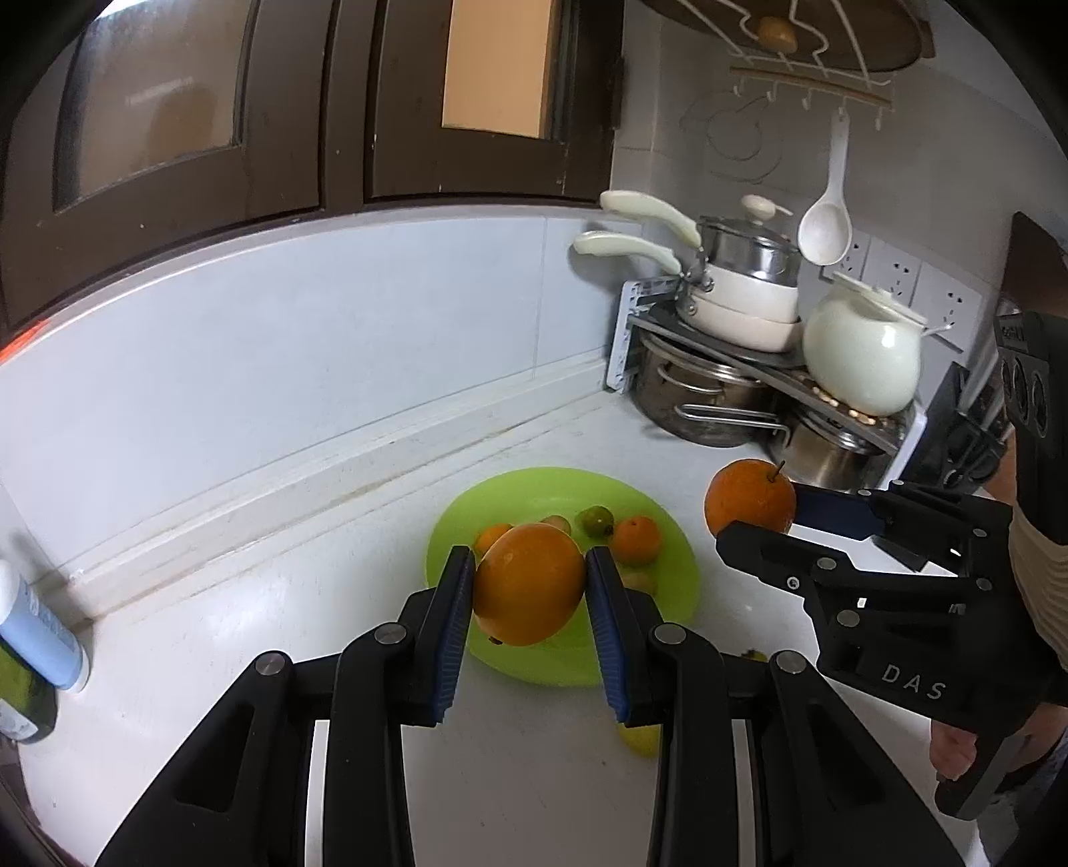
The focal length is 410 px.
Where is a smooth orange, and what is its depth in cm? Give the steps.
Location: (532, 576)
Edge pixels: (484, 556), (571, 614)
Apparent size = √((571 - 484)² + (614 - 556)²) = 105 px
Actual size ≈ 2.9 cm
Depth = focal length × actual size / apparent size = 410 × 2.9 / 105 = 11.3 cm
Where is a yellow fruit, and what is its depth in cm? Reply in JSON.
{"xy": [643, 739], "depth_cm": 18.9}
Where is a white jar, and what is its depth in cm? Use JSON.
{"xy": [862, 338], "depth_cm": 29.5}
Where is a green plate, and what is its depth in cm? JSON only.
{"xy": [524, 495], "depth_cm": 38.0}
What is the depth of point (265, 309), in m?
0.250
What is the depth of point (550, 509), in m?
0.377
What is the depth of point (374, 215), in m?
0.293
